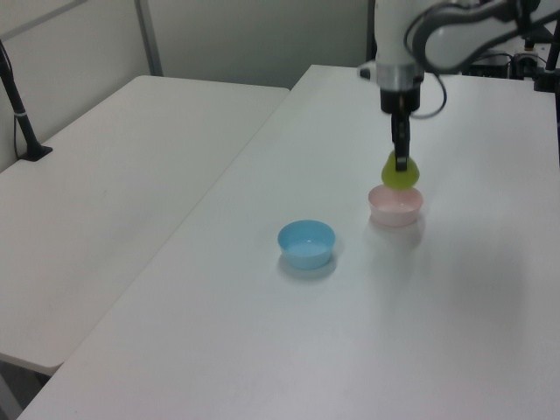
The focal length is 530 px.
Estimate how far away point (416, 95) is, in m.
0.99
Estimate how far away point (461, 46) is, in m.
0.81
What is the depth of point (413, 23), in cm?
90.4
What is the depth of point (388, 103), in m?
1.00
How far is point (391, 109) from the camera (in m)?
1.00
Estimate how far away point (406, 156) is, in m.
1.03
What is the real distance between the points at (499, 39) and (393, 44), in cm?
18.3
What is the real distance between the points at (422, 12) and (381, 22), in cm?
6.8
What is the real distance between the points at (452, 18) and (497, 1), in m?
0.07
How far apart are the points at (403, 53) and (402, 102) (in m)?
0.09
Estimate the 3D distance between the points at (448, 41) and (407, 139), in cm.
22.4
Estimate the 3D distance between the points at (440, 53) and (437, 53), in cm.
0.5
